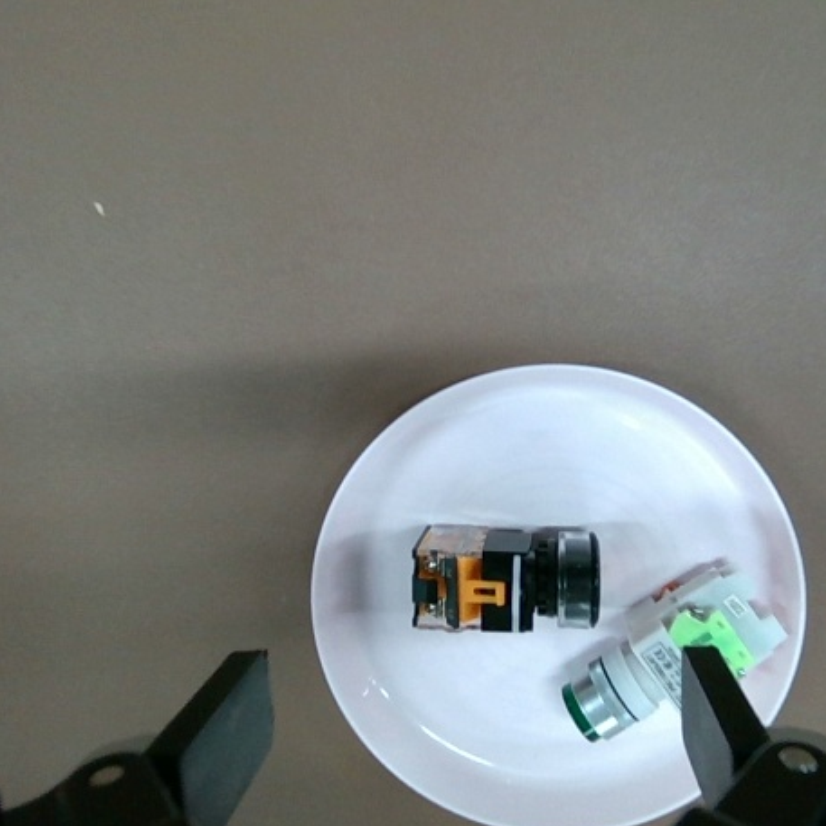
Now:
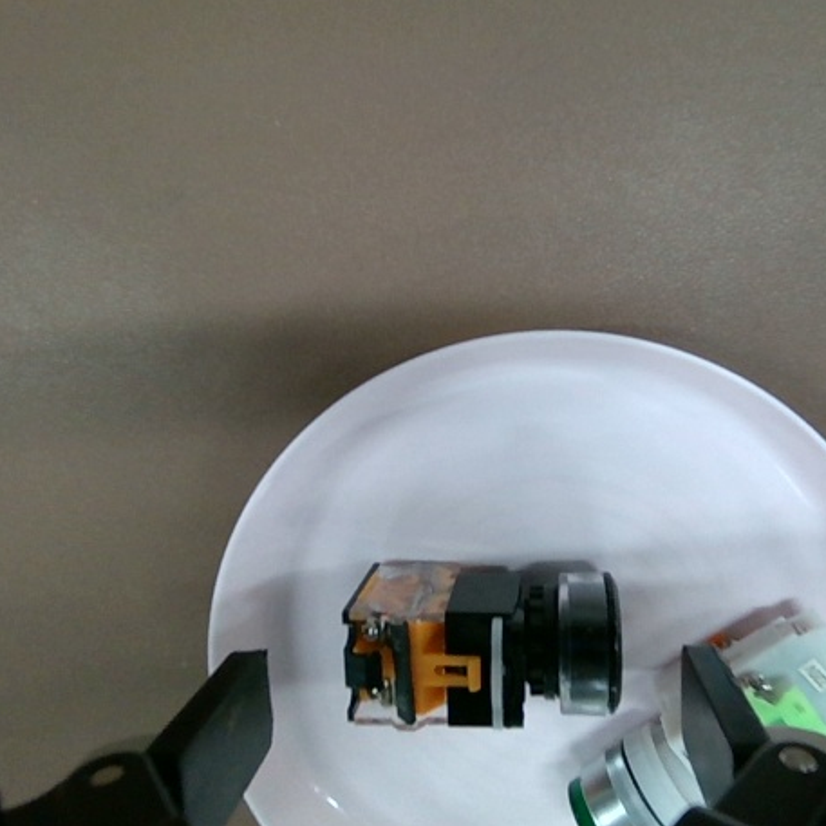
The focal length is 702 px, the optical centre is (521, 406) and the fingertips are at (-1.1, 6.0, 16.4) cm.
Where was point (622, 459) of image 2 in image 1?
[605, 455]
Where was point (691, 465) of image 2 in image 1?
[653, 460]
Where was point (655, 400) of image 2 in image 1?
[629, 415]
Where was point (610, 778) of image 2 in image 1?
[591, 679]
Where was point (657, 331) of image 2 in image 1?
[630, 365]
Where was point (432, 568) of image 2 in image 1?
[469, 529]
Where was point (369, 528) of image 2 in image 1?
[425, 500]
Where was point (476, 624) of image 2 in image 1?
[503, 559]
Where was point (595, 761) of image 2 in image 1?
[581, 669]
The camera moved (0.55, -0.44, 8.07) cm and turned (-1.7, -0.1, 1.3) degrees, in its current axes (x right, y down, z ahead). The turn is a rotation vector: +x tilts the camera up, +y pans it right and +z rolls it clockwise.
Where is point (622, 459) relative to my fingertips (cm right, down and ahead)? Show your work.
In image 1: (605, 455)
Lens distortion: small
With the camera's turn undone = (605, 455) rotated by (1.7, 0.1, -1.3) degrees = (607, 432)
Parallax in y = 432 - 459 = -27 px
Pixels from centre = 432 - 406 = 26 px
Depth = (focal length * move down - pixels from centre * move ahead) / parallax = (702 * (-0.44) - 26 * 8.07) / (-27) = (-308.88 - 209.82) / (-27) = -518.7 / (-27) = 19.2 cm
Right of the camera = (x - centre x) * depth / focal length = (622 - 521) * 19.2 / 702 = 2.8 cm
Down from the camera = (y - centre y) * depth / focal length = (459 - 406) * 19.2 / 702 = 1.4 cm
Offset = (right, down, depth) - fingertips = (2.8, 1.4, 19.2) - (-1.1, 6.0, 16.4) = (3.9, -4.6, 2.8) cm
Between the fingers? no
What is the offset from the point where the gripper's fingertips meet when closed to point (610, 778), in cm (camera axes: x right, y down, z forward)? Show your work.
In image 1: (591, 679)
Lens distortion: small
With the camera's turn undone = (591, 679) rotated by (1.7, 0.1, -1.3) degrees = (597, 654)
Parallax in y = 654 - 778 = -124 px
Pixels from centre = 654 - 406 = 248 px
Depth = (focal length * move down - pixels from centre * move ahead) / parallax = (702 * (-0.44) - 248 * 8.07) / (-124) = (-308.88 - 2001.36) / (-124) = -2310.24 / (-124) = 18.6 cm
Right of the camera = (x - centre x) * depth / focal length = (610 - 521) * 18.6 / 702 = 2.4 cm
Down from the camera = (y - centre y) * depth / focal length = (778 - 406) * 18.6 / 702 = 9.9 cm
Offset = (right, down, depth) - fingertips = (2.4, 9.9, 18.6) - (-1.1, 6.0, 16.4) = (3.5, 3.9, 2.2) cm
Between the fingers? no
